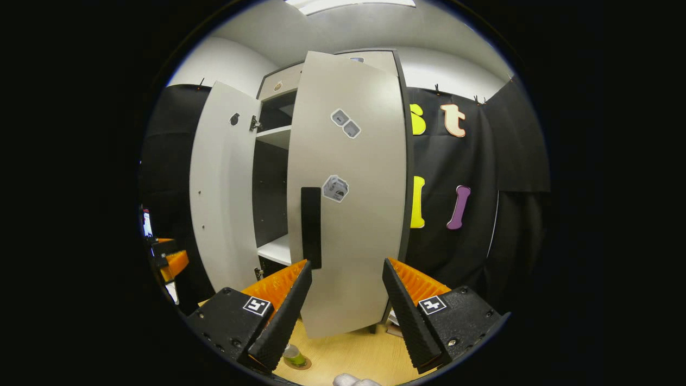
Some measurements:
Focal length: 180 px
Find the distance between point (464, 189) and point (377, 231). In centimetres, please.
77.3 cm
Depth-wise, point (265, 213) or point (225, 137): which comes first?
point (225, 137)
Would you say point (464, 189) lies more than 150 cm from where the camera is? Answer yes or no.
no
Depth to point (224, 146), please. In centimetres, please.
41.6 cm
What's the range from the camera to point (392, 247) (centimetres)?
35.6 cm
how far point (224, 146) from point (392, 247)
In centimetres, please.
56.1 cm
